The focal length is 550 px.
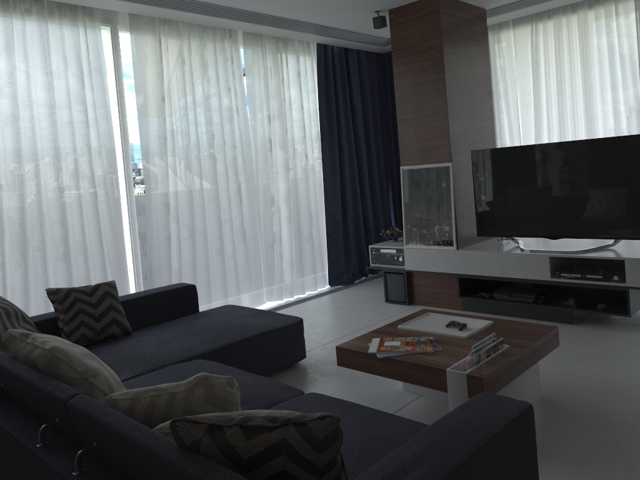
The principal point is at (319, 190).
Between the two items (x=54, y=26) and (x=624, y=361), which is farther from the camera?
(x=54, y=26)

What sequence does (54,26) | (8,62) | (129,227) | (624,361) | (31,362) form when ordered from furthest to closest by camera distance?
(129,227) → (54,26) → (8,62) → (624,361) → (31,362)

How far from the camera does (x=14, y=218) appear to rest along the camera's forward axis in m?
3.70

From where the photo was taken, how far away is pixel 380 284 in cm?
574

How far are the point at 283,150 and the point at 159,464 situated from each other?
4.24 metres

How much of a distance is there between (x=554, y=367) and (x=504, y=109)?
3.15 m

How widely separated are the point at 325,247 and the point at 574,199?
2.63m

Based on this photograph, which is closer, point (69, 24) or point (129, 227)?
point (69, 24)

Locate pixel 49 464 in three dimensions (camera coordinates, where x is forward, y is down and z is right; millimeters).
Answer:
(1602, 793, -784)

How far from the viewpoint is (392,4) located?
4.57 meters

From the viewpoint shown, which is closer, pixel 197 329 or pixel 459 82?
pixel 197 329

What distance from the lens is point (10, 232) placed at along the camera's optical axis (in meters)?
3.71

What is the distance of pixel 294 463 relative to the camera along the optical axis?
1.20 m

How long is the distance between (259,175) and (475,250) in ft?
6.87

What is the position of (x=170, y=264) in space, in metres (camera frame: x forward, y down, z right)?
(4.42, 0.59, -1.20)

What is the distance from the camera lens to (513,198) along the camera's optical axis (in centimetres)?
426

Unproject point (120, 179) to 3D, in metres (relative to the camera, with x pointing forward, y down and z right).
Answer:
(4.35, -0.09, -1.57)

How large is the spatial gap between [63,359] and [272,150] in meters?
3.57

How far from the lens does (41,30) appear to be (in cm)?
383

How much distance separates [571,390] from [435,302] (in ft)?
6.09

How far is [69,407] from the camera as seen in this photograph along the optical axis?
5.33 ft

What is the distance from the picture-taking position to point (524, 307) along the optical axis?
411 centimetres

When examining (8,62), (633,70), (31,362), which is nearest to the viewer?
(31,362)
